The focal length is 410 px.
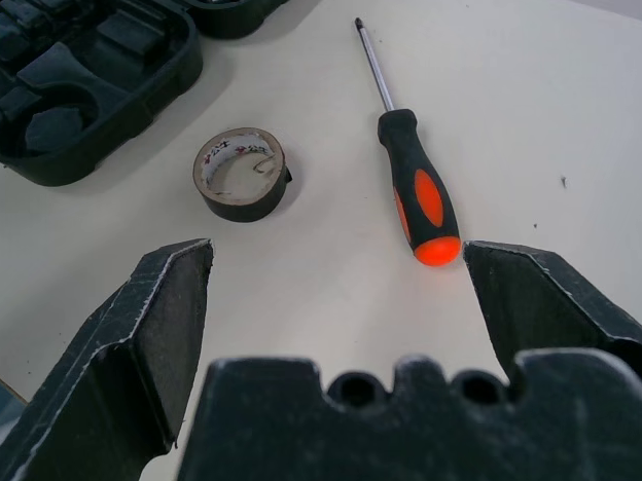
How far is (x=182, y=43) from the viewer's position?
0.27 meters

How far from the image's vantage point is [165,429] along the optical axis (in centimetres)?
6.5

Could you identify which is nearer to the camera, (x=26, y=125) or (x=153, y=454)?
(x=153, y=454)

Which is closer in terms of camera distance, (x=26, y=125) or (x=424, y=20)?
(x=26, y=125)

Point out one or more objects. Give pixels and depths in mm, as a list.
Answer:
- tape roll [242,173]: 233 mm

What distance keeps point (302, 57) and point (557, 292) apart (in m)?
0.25

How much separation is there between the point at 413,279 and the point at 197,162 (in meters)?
0.13

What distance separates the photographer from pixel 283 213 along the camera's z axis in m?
0.23

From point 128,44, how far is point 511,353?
29.2cm

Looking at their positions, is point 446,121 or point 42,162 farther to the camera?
point 446,121

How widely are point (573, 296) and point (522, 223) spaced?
0.531ft

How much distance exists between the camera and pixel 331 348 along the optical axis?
198 millimetres

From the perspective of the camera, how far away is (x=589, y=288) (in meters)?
0.07

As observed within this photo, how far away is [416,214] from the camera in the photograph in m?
0.19

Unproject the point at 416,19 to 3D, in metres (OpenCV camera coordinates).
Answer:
(0.066, -0.154, 0.282)

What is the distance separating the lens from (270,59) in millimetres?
274

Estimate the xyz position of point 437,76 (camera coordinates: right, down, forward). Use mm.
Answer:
(74, -104, 259)

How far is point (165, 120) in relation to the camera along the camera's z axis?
25.9 centimetres
